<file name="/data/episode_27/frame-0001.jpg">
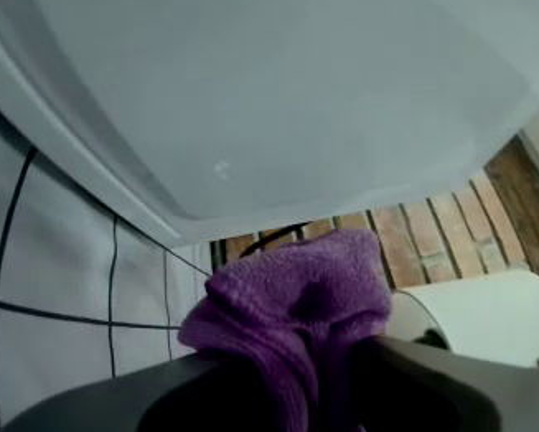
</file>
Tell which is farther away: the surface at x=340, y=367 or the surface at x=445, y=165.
The surface at x=445, y=165.

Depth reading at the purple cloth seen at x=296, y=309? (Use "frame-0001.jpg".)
86 mm.

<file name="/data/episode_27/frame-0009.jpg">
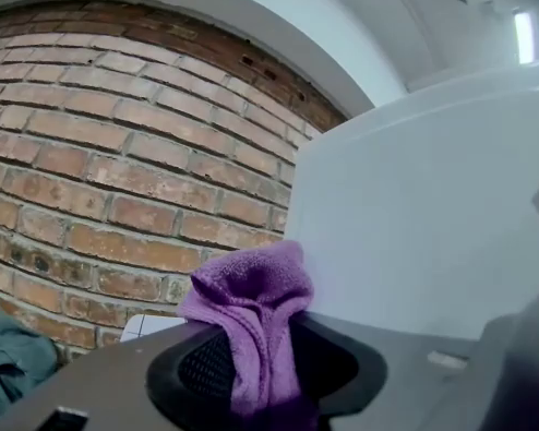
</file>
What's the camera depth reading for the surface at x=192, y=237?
274 mm.

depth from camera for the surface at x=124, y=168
219 mm.

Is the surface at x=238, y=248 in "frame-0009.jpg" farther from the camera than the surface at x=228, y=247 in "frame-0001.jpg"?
No.

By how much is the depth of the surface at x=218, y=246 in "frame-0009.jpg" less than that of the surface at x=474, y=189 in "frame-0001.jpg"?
83 mm.

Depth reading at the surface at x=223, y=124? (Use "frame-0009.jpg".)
325 mm.

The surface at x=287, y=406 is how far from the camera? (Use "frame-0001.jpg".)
75 mm.

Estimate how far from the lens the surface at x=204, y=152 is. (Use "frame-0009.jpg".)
300 mm.

